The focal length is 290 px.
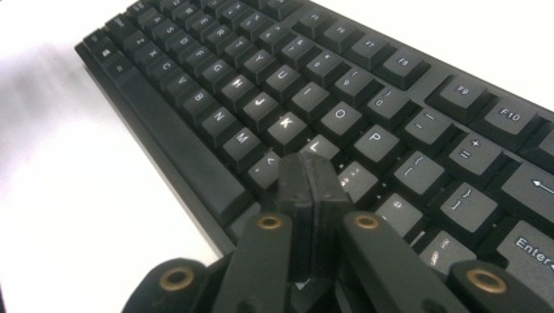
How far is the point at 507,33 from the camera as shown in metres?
0.15

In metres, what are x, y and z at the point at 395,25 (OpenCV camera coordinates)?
(0.073, -0.081, 0.174)

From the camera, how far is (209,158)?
0.13 metres

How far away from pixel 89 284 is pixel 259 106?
0.12 metres

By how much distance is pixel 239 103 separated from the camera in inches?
5.56

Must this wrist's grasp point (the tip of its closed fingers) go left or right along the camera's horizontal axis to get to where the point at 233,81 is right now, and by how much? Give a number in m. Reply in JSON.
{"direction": "left", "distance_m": 0.031}

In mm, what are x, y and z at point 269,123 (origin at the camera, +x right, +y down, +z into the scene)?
(-3, -15, 133)

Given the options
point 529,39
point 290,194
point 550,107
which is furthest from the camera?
point 529,39

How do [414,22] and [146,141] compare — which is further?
[414,22]

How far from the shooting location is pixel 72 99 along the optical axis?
0.653 feet

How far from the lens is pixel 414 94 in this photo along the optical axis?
124mm

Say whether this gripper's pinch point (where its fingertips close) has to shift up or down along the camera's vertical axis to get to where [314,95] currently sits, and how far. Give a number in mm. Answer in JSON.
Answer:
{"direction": "up", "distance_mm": 35}

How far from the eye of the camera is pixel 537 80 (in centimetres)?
13.8

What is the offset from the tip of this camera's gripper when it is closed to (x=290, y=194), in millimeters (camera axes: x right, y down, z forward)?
(-5, 4, -36)

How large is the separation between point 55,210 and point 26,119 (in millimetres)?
89

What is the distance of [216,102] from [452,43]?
13.6 centimetres

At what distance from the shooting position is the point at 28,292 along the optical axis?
13.4 centimetres

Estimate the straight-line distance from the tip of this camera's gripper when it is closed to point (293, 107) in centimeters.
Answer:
3.6

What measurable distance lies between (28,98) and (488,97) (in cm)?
28.7

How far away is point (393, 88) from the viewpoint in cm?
12.9

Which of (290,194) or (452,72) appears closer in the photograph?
(290,194)

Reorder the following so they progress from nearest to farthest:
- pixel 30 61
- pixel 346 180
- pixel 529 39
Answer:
pixel 346 180, pixel 529 39, pixel 30 61

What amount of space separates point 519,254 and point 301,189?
71 mm

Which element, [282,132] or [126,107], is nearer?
[282,132]

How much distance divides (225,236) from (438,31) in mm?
164

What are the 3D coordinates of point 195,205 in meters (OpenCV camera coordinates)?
(-0.035, 0.021, 0.124)

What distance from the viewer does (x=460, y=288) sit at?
54 mm
